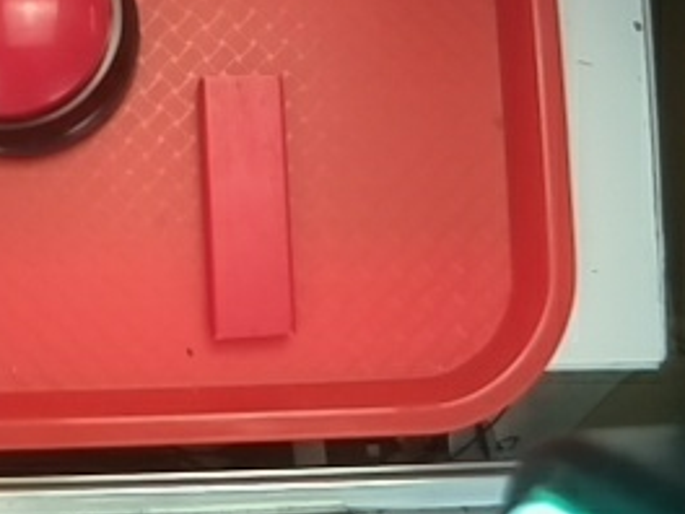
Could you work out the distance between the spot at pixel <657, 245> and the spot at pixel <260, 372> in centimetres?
Approx. 16.2 centimeters.

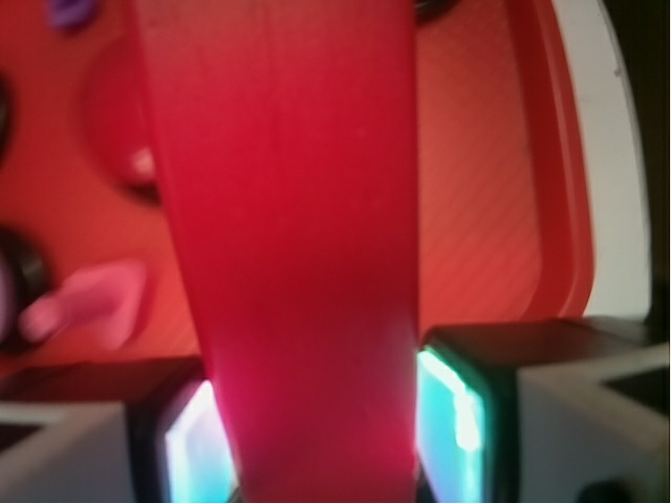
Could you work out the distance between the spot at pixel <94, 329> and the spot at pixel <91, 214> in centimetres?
Approx. 6.6 centimeters.

